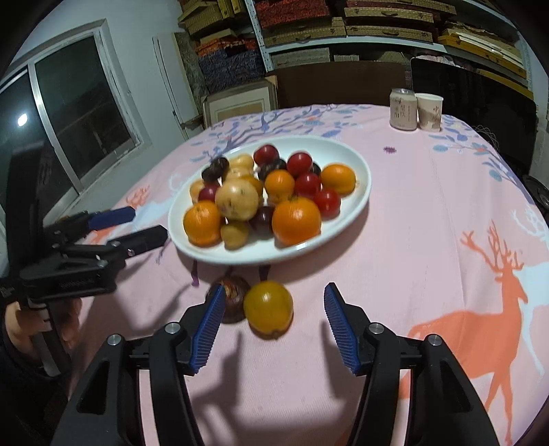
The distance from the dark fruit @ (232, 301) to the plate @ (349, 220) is 12 centimetres.
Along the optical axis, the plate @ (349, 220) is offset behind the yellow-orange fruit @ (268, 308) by 3 centimetres.
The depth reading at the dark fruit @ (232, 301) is 16 centimetres.
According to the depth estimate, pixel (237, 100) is 128 centimetres from the camera.
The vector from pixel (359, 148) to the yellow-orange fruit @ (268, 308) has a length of 32 centimetres.
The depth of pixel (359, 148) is 33 centimetres.
